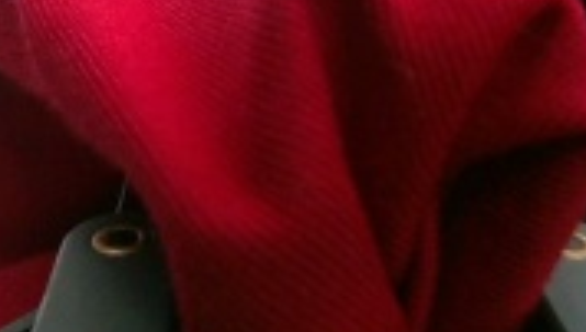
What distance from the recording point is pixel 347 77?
66mm

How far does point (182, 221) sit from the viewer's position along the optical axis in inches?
2.49

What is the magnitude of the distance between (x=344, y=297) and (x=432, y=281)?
1.0 cm

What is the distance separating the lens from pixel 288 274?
2.46 inches

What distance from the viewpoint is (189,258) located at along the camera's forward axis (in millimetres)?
63

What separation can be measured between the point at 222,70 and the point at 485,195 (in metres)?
0.03

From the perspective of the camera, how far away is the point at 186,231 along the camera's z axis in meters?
0.06

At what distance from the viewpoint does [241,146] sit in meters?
0.07

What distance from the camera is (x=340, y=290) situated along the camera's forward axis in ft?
0.21

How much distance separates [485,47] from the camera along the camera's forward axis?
6.3cm

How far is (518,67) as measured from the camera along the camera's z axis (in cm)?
6.6

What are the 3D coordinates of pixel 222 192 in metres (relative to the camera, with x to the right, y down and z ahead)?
(-0.006, 0.002, 0.064)

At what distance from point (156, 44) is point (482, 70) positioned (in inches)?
1.23

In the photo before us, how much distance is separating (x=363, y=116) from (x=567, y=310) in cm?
2.7

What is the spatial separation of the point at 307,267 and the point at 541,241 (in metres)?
0.02

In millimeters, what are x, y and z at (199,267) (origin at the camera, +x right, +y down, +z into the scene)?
(-8, 9, 63)

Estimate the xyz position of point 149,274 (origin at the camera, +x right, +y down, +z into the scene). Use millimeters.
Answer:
(-15, 11, 75)
